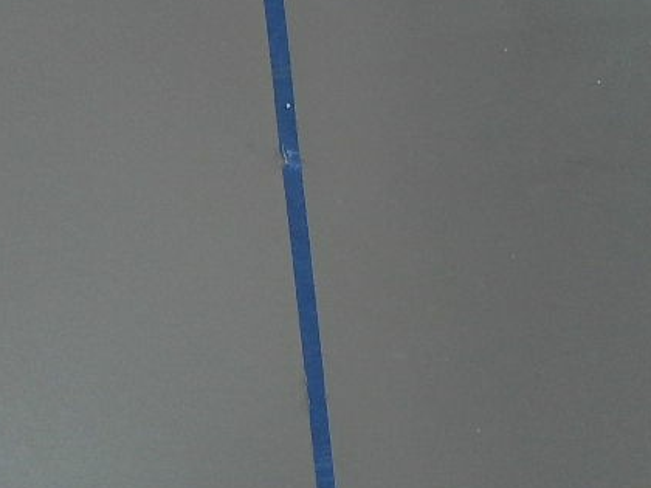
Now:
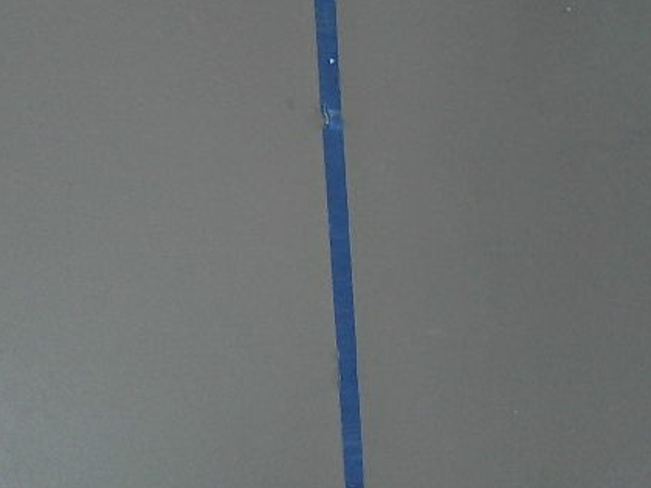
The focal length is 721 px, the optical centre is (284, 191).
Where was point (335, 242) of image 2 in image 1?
[299, 274]
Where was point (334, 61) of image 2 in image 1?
[290, 106]
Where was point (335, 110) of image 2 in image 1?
[293, 151]
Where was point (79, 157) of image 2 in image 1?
[57, 203]
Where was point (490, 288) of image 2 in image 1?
[447, 313]
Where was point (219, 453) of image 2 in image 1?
[197, 478]
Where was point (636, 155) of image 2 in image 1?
[577, 183]
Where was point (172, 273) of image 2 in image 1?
[147, 309]
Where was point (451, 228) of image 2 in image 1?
[407, 257]
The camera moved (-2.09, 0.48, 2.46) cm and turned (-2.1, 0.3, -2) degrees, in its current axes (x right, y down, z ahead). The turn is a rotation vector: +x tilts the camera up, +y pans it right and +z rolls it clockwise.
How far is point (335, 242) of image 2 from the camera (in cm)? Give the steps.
Match in image 1: (299, 274)
Lens distortion: small
Corrected for the turn = (299, 274) rotated by (2.1, -0.3, 2) degrees = (293, 248)
Parallax in x = 293 - 335 = -42 px
Pixels from centre = 293 - 284 = 9 px
Depth = (focal length · move right - pixels from centre · move ahead) / parallax = (721 · (-2.09) - 9 · 2.46) / (-42) = (-1506.89 - 22.14) / (-42) = -1529.03 / (-42) = 36.4 cm
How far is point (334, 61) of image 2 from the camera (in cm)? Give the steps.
Match in image 1: (290, 106)
Lens distortion: small
Corrected for the turn = (290, 106) rotated by (2.1, -0.3, 2) degrees = (290, 79)
Parallax in x = 290 - 334 = -44 px
Pixels from centre = 290 - 284 = 6 px
Depth = (focal length · move right - pixels from centre · move ahead) / parallax = (721 · (-2.09) - 6 · 2.46) / (-44) = (-1506.89 - 14.76) / (-44) = -1521.65 / (-44) = 34.6 cm
